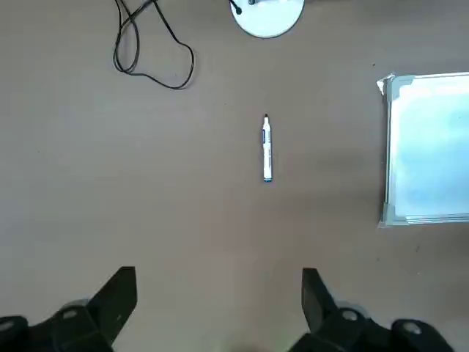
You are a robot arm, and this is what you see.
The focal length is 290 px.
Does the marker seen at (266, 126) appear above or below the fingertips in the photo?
above

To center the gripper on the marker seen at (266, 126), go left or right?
right

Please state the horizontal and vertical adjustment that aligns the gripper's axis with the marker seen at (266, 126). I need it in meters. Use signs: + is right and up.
0.062, 0.104

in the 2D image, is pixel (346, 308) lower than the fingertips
yes

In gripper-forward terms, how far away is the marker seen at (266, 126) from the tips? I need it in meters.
0.432

